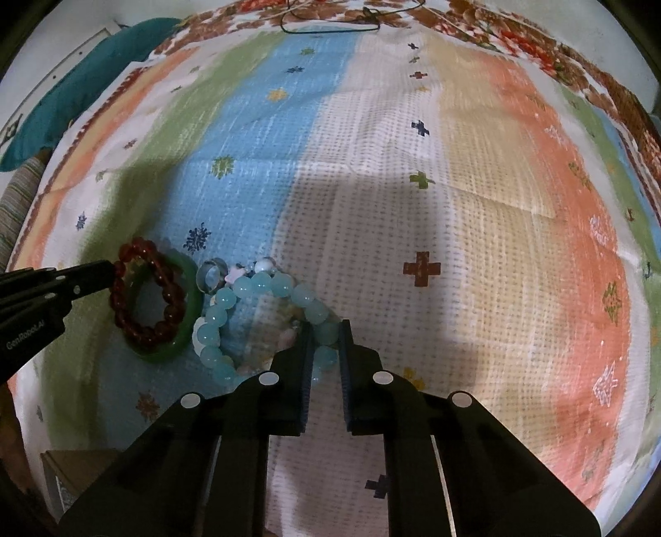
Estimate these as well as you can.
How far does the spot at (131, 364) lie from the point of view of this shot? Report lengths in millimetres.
121

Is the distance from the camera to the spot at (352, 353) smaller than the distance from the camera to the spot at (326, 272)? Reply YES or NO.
YES

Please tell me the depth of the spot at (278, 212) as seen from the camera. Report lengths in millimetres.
149

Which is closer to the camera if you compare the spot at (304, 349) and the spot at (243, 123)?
spot at (304, 349)

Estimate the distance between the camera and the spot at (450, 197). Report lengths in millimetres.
142

